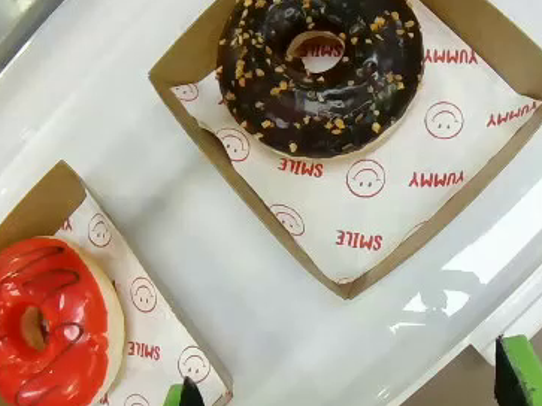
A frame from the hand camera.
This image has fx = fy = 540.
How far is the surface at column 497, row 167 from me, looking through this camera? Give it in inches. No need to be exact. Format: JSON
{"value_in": 8}
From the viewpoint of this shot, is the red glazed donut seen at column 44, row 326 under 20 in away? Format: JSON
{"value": true}
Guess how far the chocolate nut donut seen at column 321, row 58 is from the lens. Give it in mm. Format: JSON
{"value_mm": 236}
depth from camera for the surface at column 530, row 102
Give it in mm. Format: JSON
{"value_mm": 218}
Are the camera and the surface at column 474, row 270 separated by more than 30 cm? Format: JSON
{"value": false}
